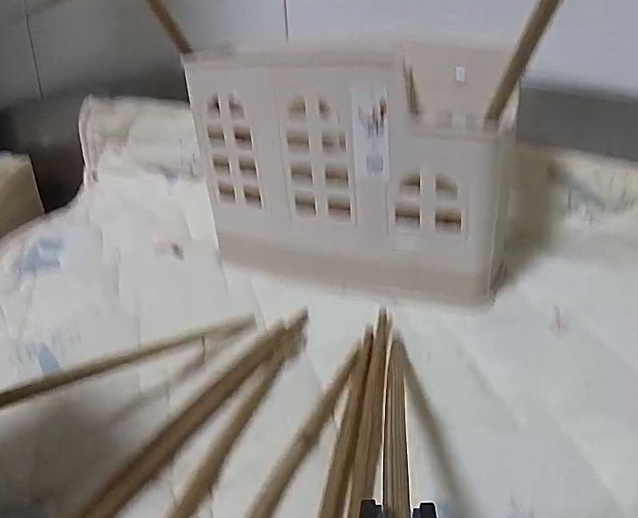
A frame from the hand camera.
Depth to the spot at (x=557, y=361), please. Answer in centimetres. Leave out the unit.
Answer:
25.7
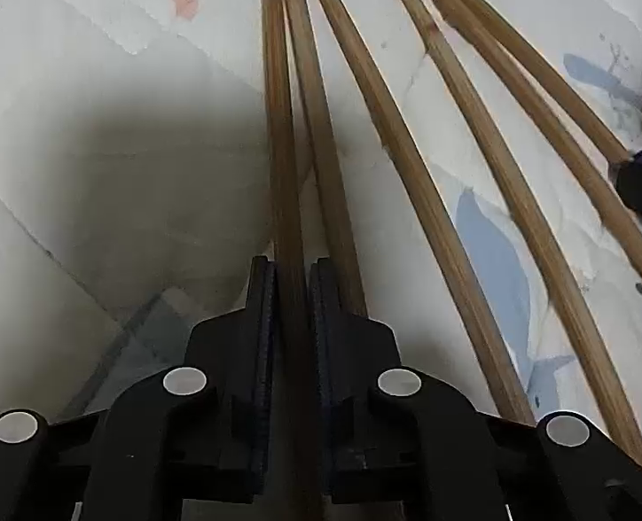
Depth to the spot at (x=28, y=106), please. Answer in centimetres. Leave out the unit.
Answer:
13.3
